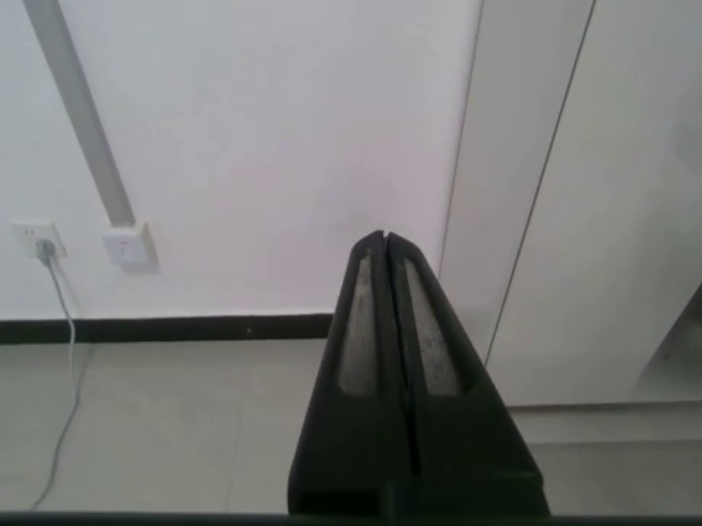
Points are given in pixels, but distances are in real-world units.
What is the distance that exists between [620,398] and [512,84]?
19.10 inches

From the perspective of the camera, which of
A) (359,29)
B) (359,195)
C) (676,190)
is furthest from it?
(359,195)

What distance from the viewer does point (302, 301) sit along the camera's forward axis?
0.831 m

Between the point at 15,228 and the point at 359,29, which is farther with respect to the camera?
the point at 15,228

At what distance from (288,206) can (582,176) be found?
0.416 metres

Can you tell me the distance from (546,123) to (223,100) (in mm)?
404

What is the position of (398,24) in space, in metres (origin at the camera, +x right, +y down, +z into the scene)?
(0.056, -0.286, 0.571)

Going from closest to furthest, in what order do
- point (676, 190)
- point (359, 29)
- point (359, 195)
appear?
point (676, 190) → point (359, 29) → point (359, 195)

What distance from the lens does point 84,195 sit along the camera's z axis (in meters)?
0.682

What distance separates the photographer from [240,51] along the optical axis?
22.85 inches

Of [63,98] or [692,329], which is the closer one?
[63,98]

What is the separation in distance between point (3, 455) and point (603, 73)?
3.034 ft

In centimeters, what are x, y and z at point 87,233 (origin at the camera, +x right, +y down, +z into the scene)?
(-40.5, -4.6, 72.2)

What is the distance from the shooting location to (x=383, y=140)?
0.658m

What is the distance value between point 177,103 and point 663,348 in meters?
0.790

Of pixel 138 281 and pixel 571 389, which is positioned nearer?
pixel 571 389

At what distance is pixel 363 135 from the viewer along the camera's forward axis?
2.135 ft

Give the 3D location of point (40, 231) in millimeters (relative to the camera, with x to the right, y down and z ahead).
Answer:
(-473, -48, 714)

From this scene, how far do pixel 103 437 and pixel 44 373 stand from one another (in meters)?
0.182

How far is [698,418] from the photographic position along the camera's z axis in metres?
0.782

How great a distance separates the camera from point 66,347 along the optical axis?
2.792 feet

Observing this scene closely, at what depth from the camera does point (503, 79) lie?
486 mm

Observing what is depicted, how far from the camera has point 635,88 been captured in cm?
37.9
